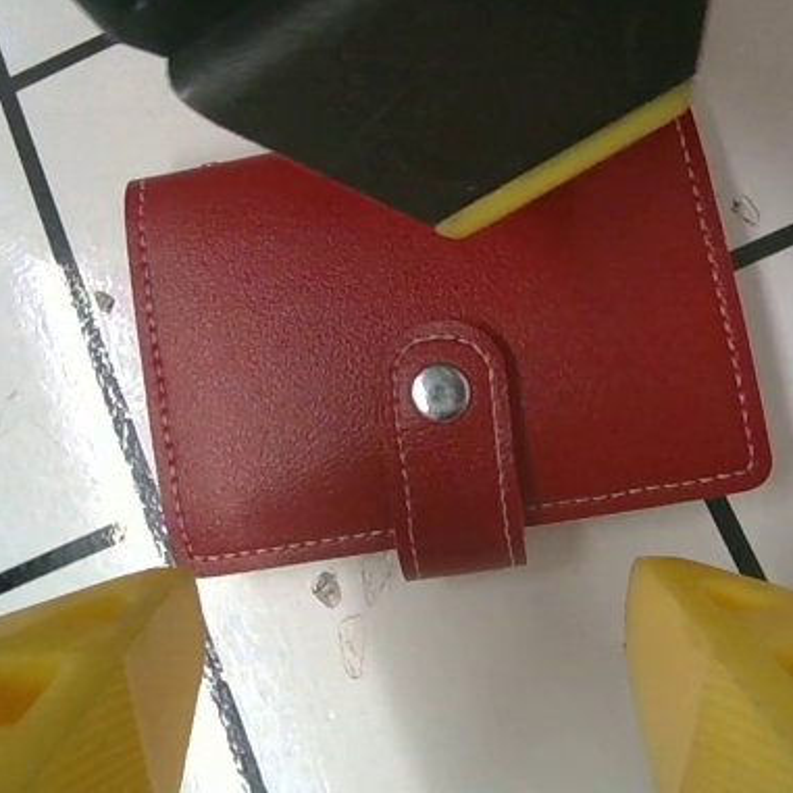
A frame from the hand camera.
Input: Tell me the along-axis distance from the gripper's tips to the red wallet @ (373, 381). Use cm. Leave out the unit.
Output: 5.3
